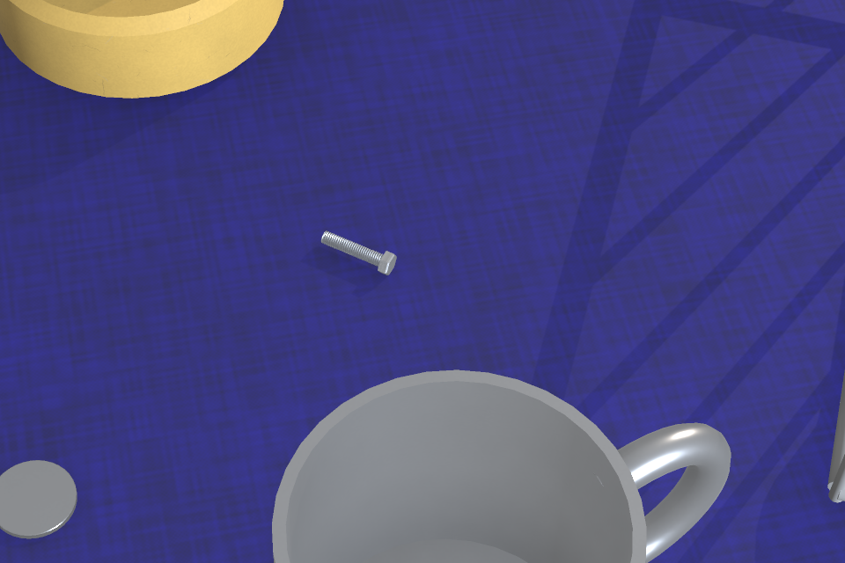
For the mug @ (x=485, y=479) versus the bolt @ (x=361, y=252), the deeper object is the bolt.
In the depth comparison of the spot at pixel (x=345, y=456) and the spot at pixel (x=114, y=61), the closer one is the spot at pixel (x=345, y=456).
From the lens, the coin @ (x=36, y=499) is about 48cm away.
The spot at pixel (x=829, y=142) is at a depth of 57cm.
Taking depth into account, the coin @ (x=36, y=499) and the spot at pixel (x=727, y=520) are 18cm apart.
